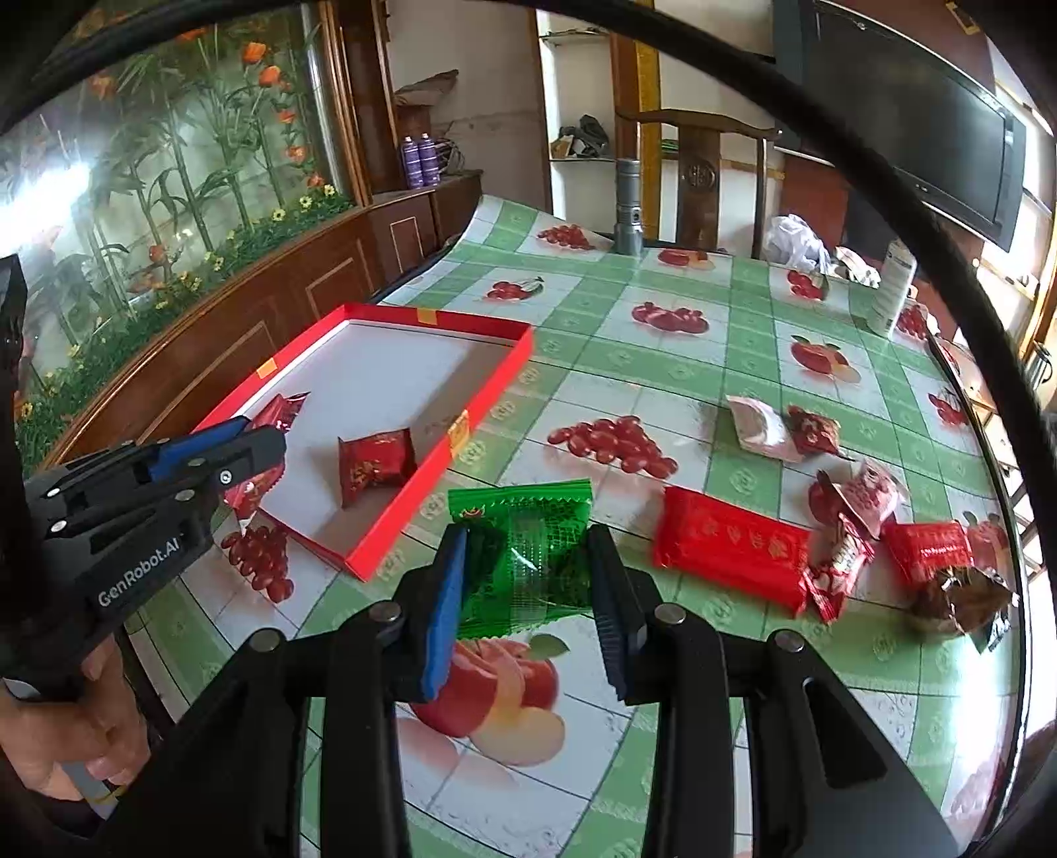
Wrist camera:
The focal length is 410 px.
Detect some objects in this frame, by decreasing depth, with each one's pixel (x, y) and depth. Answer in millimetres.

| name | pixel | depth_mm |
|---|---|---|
| purple spray can | [429, 163] | 1262 |
| purple spray can | [409, 150] | 1199 |
| white plastic bag | [789, 241] | 1097 |
| wooden chair | [699, 132] | 781 |
| gray thermos flask | [628, 228] | 533 |
| red shallow box | [364, 369] | 381 |
| pink candy packet | [760, 429] | 259 |

